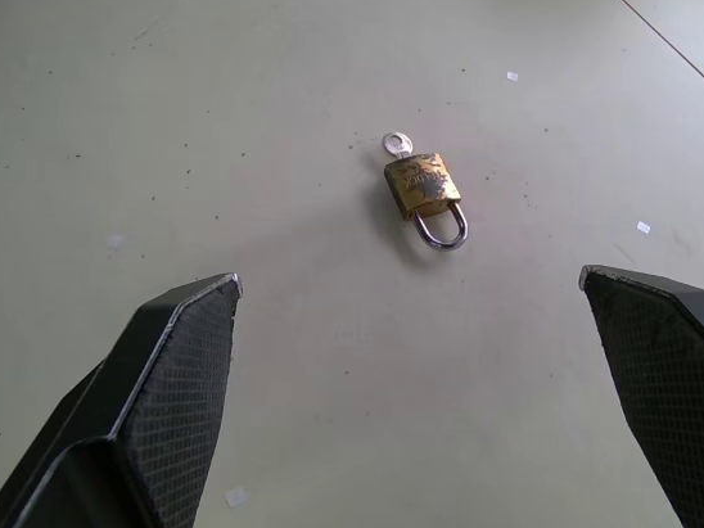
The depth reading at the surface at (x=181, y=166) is 18.0cm.
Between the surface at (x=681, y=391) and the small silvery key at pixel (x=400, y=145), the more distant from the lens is the small silvery key at pixel (x=400, y=145).
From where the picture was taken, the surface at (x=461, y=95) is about 21.7cm away.
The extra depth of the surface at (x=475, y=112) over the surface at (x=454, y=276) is 4.1cm.
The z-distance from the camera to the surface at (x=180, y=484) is 6.9cm.
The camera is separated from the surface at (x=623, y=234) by 18.9cm.
